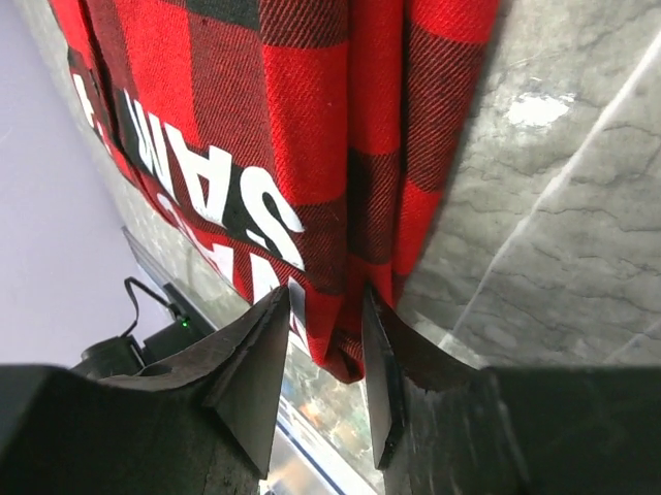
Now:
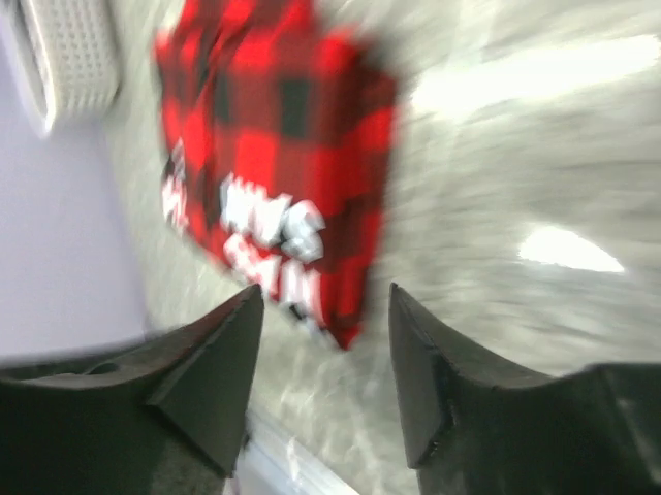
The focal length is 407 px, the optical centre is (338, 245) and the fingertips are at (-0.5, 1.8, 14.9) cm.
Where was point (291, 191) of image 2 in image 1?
[229, 146]
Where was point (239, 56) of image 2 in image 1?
out of view
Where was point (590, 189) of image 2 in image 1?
out of view
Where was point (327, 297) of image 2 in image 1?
[322, 324]
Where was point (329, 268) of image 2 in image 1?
[327, 286]
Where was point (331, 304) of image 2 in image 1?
[328, 335]
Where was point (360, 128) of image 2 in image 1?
out of view
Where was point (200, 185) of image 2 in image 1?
[99, 93]
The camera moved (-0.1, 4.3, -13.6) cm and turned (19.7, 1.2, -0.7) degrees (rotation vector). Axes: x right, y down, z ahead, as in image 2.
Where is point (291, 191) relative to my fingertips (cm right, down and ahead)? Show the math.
Same point in image 1: (229, 146)
Lens distortion: small
Corrected for the turn = (229, 146) rotated by (-19.7, -1.2, 0.7) degrees = (223, 286)
Disparity in y = 286 − 191 = 95 px
Pixels from centre = 286 − 245 = 41 px
Depth = (focal length × move down − pixels from centre × move ahead) ÷ disparity = (407 × 4.3 − 41 × (-13.6)) ÷ 95 = (1750.1 − (-557.6)) ÷ 95 = 2307.7 ÷ 95 = 24.3 cm
Right of the camera = (x − centre x) × depth ÷ focal length = (291 − 338) × 24.3 ÷ 407 = -2.8 cm
Down from the camera = (y − centre y) × depth ÷ focal length = (191 − 245) × 24.3 ÷ 407 = -3.2 cm
Offset = (right, down, depth) − fingertips = (-2.8, -3.2, 24.3) − (-0.5, 1.8, 14.9) = (-2.3, -5.0, 9.4) cm
Between the fingers? no
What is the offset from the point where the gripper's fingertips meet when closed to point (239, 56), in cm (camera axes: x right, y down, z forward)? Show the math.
Same point in image 1: out of view, so can't triangulate
Depth by eye ≈ 25.3 cm
Right of the camera ≈ -6.3 cm
Down from the camera ≈ -11.9 cm
Offset = (right, down, depth) − fingertips = (-6.3, -11.9, 25.3) − (-0.5, 1.8, 14.9) = (-5.8, -13.7, 10.4) cm
Between the fingers? no
